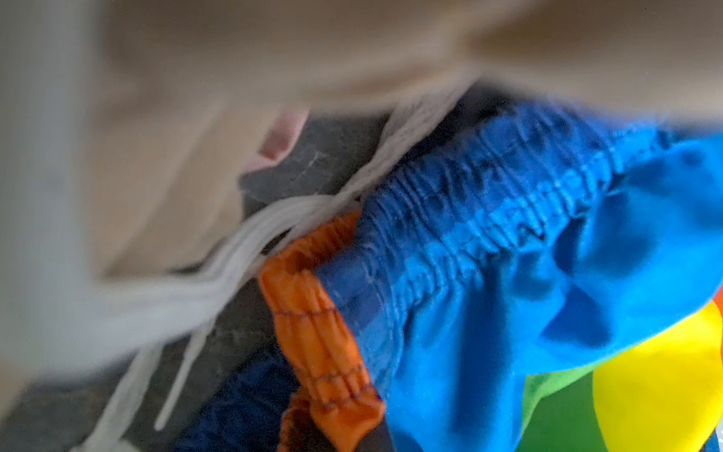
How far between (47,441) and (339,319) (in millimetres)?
51

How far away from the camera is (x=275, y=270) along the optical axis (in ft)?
0.28

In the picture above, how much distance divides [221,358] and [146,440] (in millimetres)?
19

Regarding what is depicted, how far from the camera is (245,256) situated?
0.09m

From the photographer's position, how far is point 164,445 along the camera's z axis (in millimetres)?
87

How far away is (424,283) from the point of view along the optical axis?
0.309 feet

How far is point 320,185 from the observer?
0.316 feet

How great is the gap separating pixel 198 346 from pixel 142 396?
1.2 centimetres

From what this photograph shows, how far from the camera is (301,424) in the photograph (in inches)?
3.26

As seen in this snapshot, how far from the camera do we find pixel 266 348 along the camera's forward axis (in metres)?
0.10

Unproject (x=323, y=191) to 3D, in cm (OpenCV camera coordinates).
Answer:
(-0.9, -0.8, 9.7)

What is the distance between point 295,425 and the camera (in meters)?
0.08

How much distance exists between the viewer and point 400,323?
92mm

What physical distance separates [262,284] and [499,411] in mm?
59

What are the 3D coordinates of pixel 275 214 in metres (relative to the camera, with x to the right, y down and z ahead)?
(-0.018, -0.003, 0.090)

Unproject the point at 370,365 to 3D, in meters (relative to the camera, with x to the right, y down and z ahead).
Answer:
(0.001, 0.025, 0.086)
